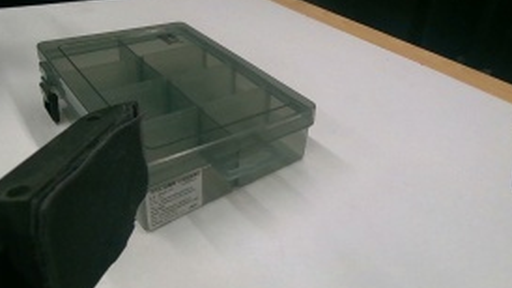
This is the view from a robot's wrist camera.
Prompt: Before I do anything, I need to know how wide the white label seen at <172, 199> is.
1. 0.033 m
2. 0.012 m
3. 0.020 m
4. 0.007 m
Response: 1

Prompt: Distance of the white label seen at <172, 199> relative to the box seen at <199, 159>?
1. 0.062 m
2. 0.093 m
3. 0.042 m
4. 0.028 m
Response: 4

Prompt: Distance of the box seen at <199, 159> from the lens?
1. 0.418 m
2. 0.231 m
Response: 2

